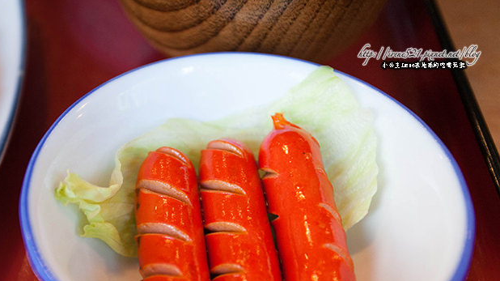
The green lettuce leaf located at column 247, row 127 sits 0.243 meters from the camera.
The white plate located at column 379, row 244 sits 0.211 meters from the camera.
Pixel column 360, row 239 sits 0.218 meters from the camera.
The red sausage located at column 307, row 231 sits 0.195 meters from the camera.
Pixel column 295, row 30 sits 0.234 meters from the camera.
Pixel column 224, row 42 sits 0.247 meters from the camera.
